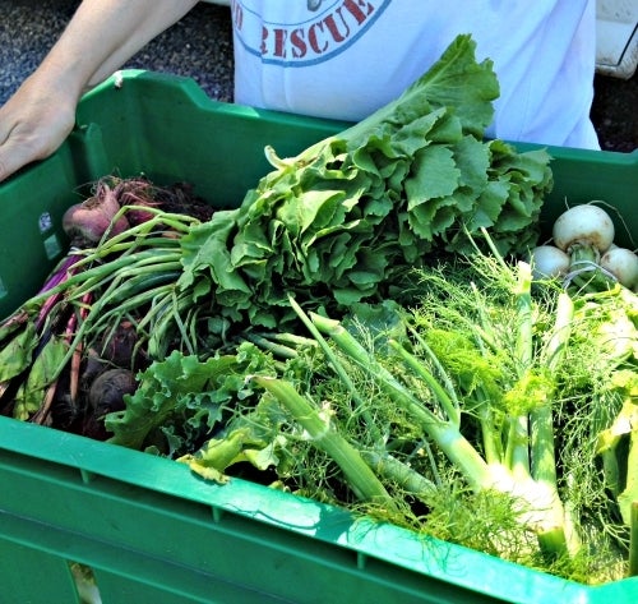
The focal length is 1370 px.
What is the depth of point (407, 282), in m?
1.191
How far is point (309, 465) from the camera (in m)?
0.986
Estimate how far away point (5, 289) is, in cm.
128.3
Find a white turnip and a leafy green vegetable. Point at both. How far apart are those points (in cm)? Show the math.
White turnip: at (583, 229), depth ≈ 125.8 cm
Leafy green vegetable: at (373, 202), depth ≈ 115.2 cm
Gap in the image plane ≈ 19.8 cm
Depth gap = 125.8 - 115.2 = 10.6 cm
Straight-line distance = sqrt(gap in the image plane^2 + depth gap^2) = sqrt(19.8^2 + 10.6^2) = 22.5 cm
